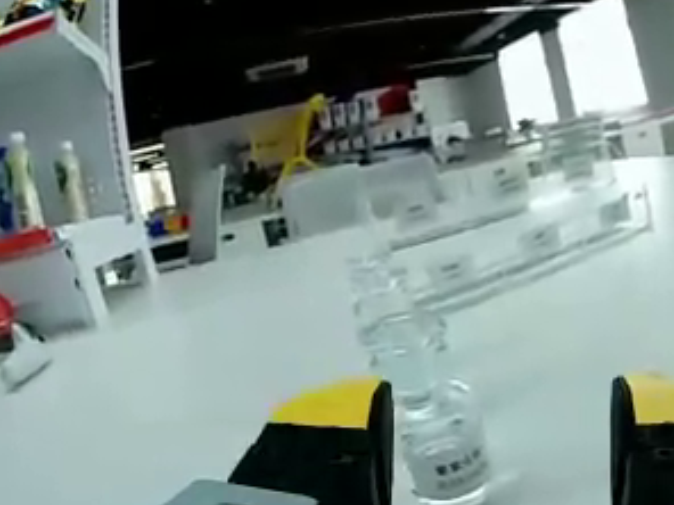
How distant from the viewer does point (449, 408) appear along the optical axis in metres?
0.194

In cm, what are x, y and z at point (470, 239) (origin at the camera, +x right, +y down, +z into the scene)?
(13.8, -1.2, 48.9)

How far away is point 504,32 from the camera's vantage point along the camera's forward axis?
15.939 feet

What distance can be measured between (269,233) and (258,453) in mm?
2580

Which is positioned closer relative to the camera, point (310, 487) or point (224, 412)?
point (310, 487)

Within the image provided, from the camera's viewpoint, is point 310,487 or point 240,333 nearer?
point 310,487

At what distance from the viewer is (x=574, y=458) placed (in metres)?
0.201

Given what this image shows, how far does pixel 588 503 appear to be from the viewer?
168 mm

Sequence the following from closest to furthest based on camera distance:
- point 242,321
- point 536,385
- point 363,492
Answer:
point 363,492 → point 536,385 → point 242,321

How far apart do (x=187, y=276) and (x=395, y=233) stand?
71.0 cm

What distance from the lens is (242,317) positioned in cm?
64.6

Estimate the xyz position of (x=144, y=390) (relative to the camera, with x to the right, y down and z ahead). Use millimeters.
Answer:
(-199, 142, 442)

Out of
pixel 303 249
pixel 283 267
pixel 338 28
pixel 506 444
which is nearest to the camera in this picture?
pixel 506 444

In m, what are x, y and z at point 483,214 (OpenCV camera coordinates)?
(0.162, -0.041, 0.514)

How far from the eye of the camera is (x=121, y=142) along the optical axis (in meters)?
1.038

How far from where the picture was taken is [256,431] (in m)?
0.329

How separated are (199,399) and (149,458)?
0.097 m

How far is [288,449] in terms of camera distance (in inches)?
3.59

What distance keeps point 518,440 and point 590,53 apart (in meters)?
5.486

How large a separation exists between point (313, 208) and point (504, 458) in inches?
44.68

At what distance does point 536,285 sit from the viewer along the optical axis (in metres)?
0.455

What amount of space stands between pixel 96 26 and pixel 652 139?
3314 millimetres
